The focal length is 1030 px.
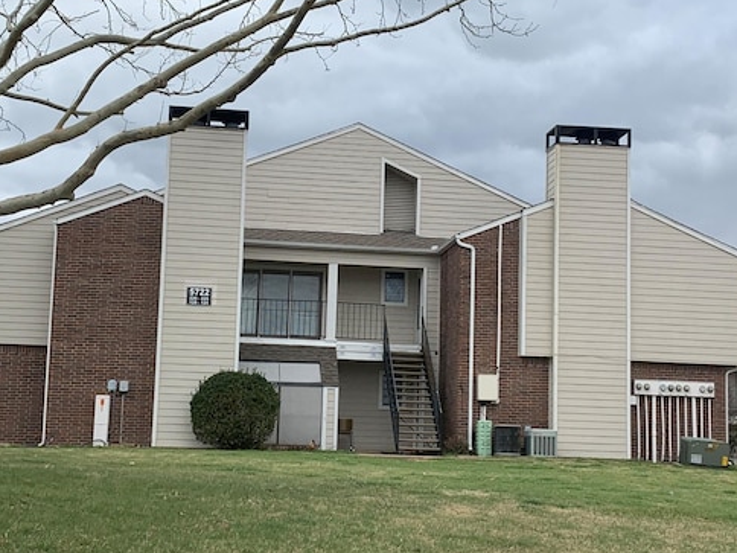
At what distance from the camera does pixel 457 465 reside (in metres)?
17.9

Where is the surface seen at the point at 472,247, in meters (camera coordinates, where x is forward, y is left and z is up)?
(23.31, -2.37, 0.66)

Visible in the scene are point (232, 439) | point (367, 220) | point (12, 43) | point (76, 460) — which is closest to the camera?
point (12, 43)

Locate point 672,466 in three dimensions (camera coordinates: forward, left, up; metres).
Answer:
(20.99, -6.24, -3.91)

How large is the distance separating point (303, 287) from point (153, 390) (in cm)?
507

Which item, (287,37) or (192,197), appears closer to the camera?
(287,37)

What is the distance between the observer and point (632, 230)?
78.1ft

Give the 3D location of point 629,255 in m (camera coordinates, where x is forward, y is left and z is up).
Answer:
(23.57, -6.02, 0.49)

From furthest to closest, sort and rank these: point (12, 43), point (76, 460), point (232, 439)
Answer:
point (232, 439)
point (76, 460)
point (12, 43)

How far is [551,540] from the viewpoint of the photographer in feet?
31.1

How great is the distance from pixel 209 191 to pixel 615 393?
33.8ft

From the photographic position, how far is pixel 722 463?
21828mm

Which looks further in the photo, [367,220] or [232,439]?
[367,220]

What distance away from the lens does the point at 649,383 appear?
77.1ft

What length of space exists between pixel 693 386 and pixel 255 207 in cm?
1142

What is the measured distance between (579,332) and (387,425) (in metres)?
5.69

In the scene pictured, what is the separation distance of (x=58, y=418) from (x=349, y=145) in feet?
32.1

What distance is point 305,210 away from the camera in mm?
26005

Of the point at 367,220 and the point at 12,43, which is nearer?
the point at 12,43

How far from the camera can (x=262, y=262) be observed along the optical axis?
1002 inches

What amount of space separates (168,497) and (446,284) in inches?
566

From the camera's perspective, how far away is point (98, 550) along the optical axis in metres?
8.04

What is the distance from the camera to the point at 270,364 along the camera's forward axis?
23.6m
